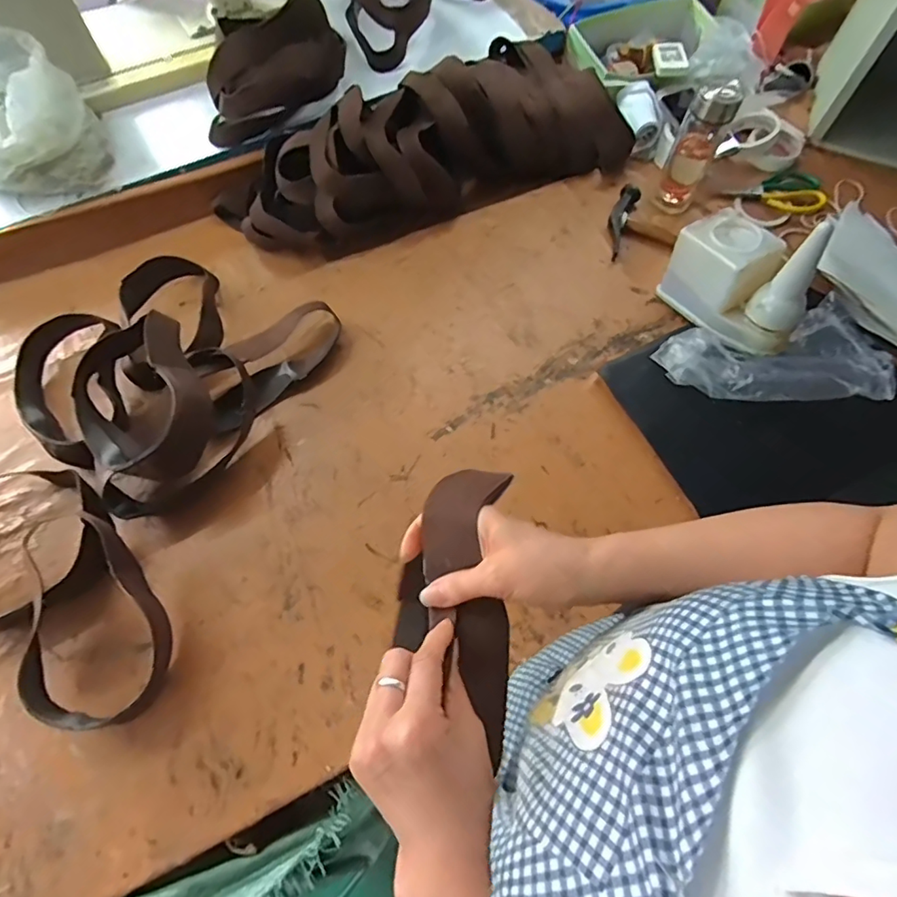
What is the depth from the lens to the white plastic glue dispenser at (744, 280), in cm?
76.7
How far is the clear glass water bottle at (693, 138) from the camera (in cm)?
84.6
